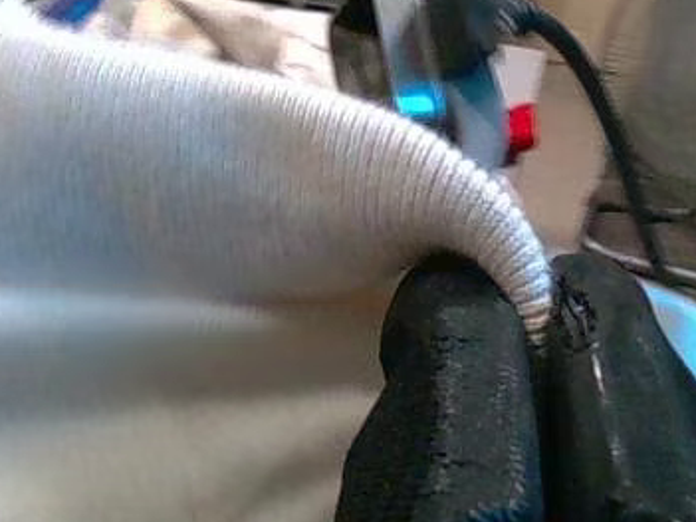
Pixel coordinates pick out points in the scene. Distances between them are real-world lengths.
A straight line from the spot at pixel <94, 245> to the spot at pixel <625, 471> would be 6.4 cm long.
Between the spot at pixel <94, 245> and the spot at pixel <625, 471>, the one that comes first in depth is the spot at pixel <625, 471>.
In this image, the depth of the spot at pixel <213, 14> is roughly 77.2 cm.
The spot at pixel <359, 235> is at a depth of 8.5 cm.
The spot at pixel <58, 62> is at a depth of 8.9 cm.
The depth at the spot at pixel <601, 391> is 6.6 cm.
